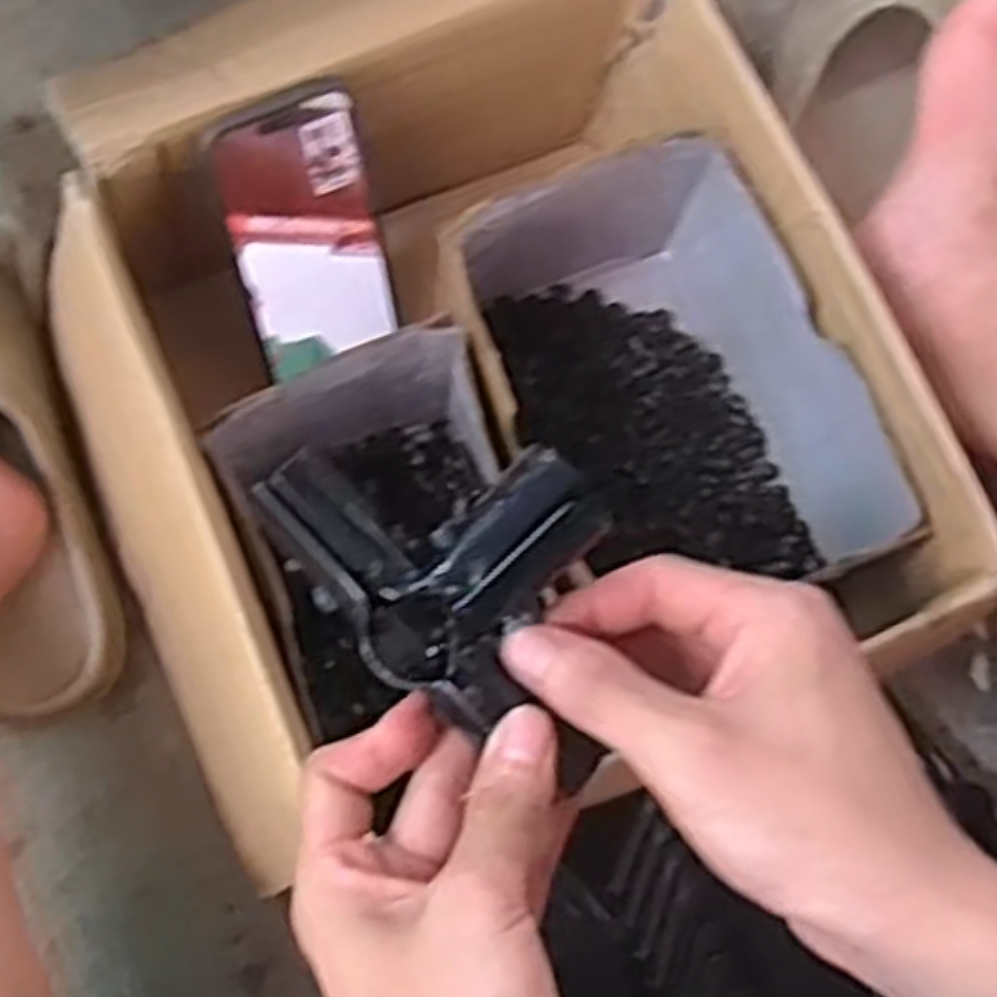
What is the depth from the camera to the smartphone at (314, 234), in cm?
57.7
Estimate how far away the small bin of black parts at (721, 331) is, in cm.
58.3
